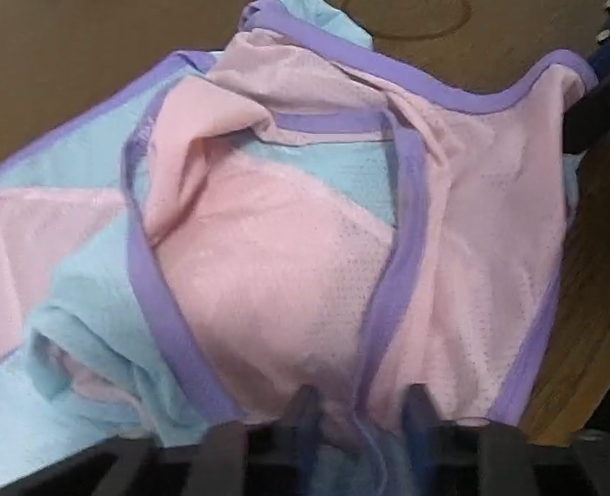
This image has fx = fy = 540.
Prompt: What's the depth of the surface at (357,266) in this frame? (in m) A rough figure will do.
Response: 0.19 meters

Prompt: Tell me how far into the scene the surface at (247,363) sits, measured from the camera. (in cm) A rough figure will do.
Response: 18 centimeters

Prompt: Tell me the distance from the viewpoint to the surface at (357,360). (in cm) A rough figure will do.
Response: 17 centimeters

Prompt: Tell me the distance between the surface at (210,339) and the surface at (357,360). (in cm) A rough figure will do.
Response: 5 centimeters

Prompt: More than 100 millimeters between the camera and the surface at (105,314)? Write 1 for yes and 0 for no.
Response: 1

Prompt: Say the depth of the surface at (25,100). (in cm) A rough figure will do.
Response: 31 centimeters

